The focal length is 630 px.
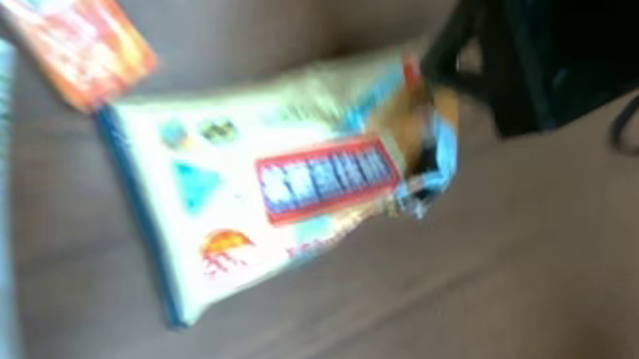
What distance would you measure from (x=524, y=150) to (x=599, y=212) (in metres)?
0.095

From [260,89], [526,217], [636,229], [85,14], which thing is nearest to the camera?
[85,14]

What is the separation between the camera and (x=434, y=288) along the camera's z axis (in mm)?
461

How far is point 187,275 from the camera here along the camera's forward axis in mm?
346

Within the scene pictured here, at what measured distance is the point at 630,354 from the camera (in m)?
0.542

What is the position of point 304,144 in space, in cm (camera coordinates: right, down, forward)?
(-0.9, -2.0, 36.9)

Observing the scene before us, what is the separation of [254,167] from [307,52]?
9.7cm

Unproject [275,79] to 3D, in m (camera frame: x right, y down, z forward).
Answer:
(-0.028, -0.063, 0.404)

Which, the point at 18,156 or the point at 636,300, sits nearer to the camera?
the point at 18,156

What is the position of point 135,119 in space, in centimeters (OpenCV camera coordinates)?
(-10.4, -3.3, 35.3)

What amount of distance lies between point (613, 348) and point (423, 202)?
0.258 m

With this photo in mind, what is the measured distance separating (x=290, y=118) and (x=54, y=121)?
13.5 centimetres

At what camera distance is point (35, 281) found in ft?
1.179

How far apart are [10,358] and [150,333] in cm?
8.6

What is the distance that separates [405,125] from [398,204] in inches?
2.06

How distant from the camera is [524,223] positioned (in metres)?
0.487

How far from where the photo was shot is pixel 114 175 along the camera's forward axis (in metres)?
0.372

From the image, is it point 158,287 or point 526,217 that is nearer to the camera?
point 158,287

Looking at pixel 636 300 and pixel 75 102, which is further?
pixel 636 300

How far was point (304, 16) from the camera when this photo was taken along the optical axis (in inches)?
16.11

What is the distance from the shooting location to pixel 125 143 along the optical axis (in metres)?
0.353

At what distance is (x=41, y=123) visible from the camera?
1.169 ft

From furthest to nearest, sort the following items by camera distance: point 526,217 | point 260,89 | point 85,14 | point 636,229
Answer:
point 636,229 > point 526,217 > point 260,89 > point 85,14
